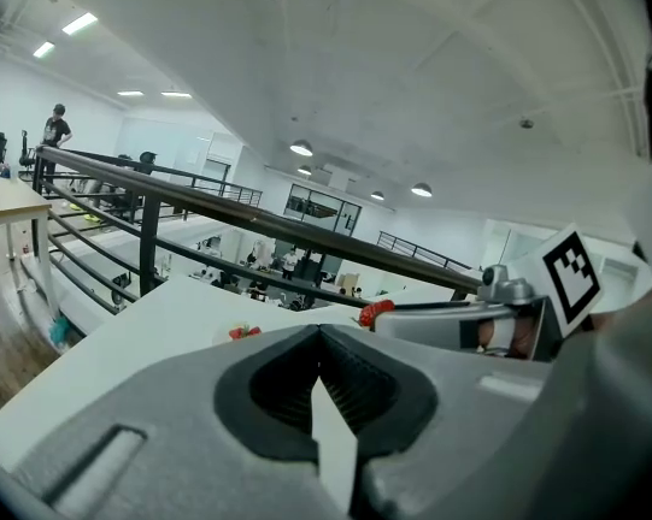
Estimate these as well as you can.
Tell me how far into the scene the surface at column 475, row 285 sits, measured from the camera. I need it in m. 0.78 metres
Tell me how far into the scene the surface at column 175, row 229 sits, measured from the camera. I need it in m. 2.40 metres
Tell me how far into the scene the surface at column 217, row 157 sits, measured from the camera. I need it in m. 4.51 metres
Tell me how far into the scene the surface at column 344, row 196 sits, measured from the camera. I need it in m. 7.70 metres
Tell me how far into the scene the surface at column 470, row 222 sits, measured from the camera. I need it in m. 4.25 metres
Tell me how far into the scene the surface at column 441, row 320 sits, measured from the camera. I need it in m. 0.11 metres
